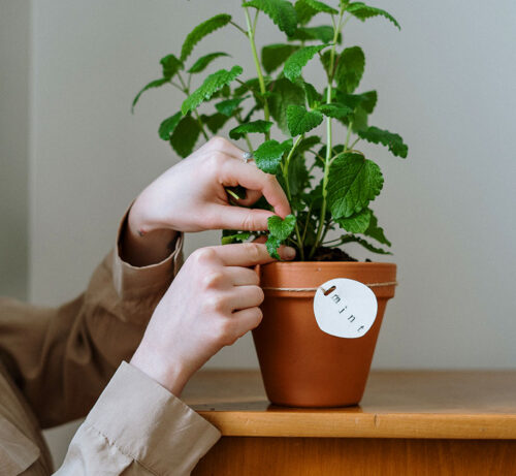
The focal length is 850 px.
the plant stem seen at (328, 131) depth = 92.4 cm.
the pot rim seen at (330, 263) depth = 85.0 cm.
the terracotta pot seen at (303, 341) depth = 86.4 cm.
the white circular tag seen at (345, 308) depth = 84.9 cm.
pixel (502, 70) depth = 130.6 cm.
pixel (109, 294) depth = 112.9 cm.
